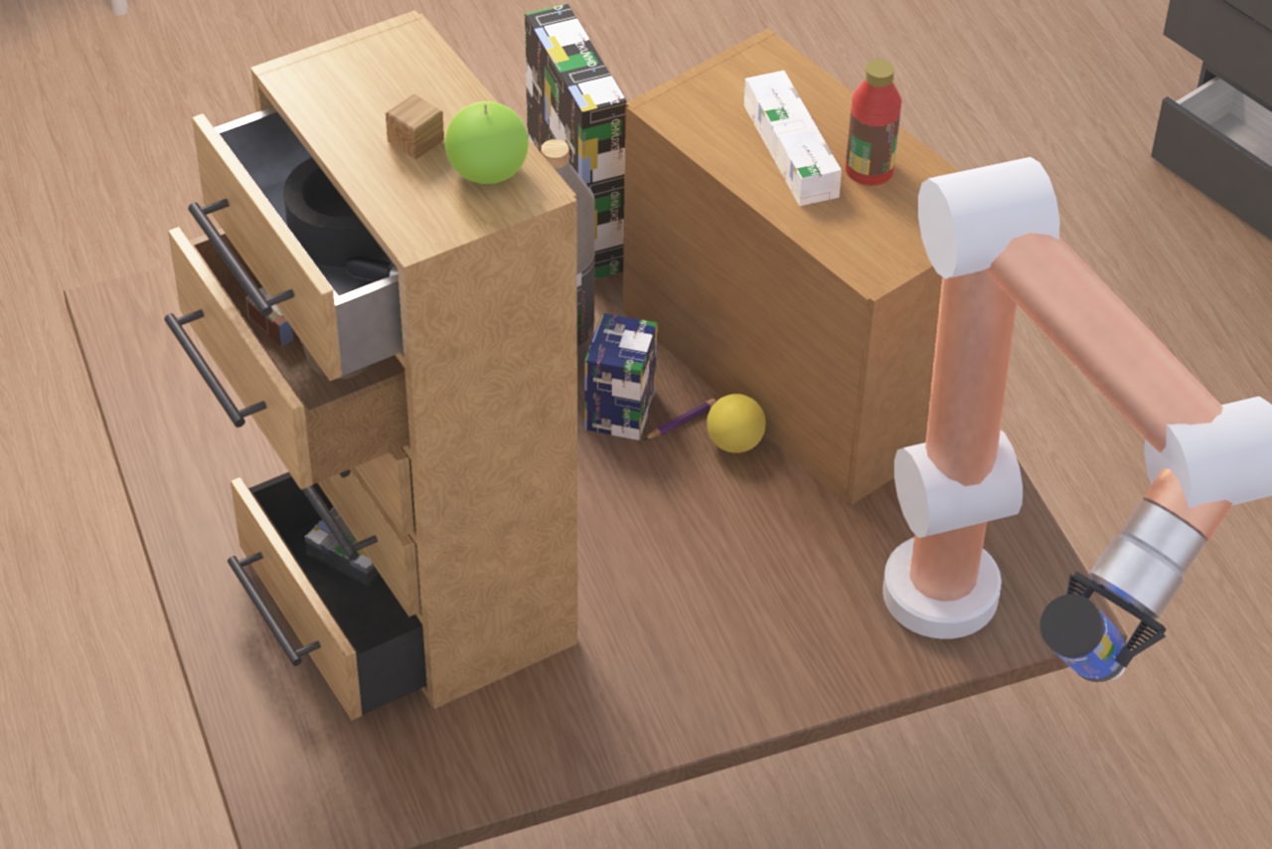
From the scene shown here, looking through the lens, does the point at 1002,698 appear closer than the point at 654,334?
No

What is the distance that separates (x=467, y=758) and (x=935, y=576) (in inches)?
20.86

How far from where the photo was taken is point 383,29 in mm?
2542

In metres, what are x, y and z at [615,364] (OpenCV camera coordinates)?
(-0.023, -0.067, 2.973)

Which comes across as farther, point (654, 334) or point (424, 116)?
point (654, 334)

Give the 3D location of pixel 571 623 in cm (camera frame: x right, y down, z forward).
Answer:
(-6.8, 21.1, 281.9)

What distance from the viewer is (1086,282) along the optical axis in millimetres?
2487

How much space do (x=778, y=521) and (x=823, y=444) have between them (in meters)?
0.099

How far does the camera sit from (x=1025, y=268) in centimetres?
248.4

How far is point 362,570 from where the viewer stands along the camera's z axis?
2.862 meters

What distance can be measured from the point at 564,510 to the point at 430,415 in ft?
0.849

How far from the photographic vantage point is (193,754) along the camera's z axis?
3.712 m

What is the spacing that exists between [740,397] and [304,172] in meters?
0.691

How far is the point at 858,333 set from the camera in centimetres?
280.1

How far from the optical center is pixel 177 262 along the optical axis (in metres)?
2.567

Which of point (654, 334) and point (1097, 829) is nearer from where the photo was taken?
point (654, 334)

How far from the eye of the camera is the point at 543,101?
10.411ft

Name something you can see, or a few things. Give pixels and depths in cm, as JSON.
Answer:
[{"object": "pencil", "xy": [682, 419], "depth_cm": 306.1}]
